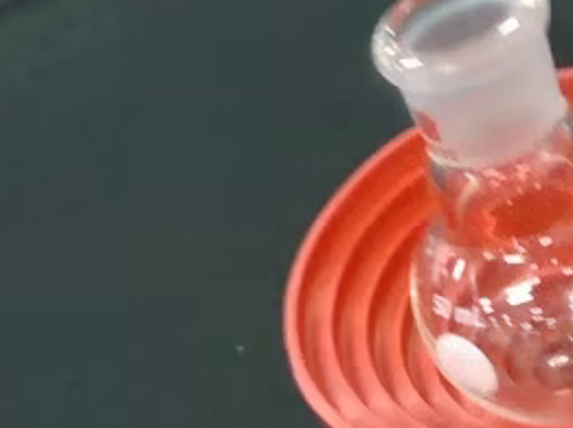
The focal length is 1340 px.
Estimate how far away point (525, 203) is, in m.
0.218
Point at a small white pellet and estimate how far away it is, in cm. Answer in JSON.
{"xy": [459, 367], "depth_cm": 22.7}
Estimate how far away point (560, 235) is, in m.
0.220
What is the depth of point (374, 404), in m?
0.234
